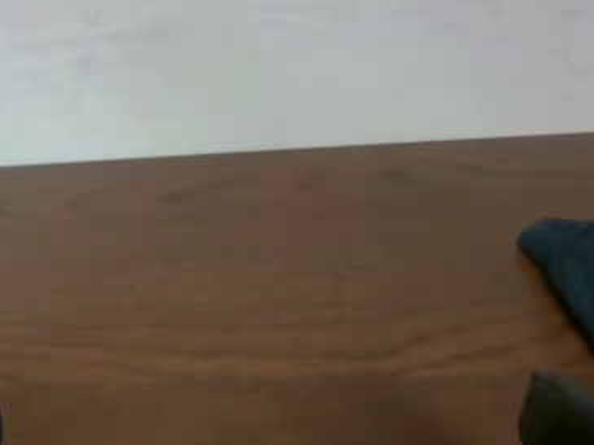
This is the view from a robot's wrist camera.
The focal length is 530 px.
Say how far the plain white wall at (226, 30) is from the spot at pixel (457, 92). 25.1 cm or so.
What distance is the plain white wall at (226, 30) from the camera at? That's 53.8 cm.
How far does the spot at pixel (480, 220) lie from the point of view of this shot? About 46.1 cm.
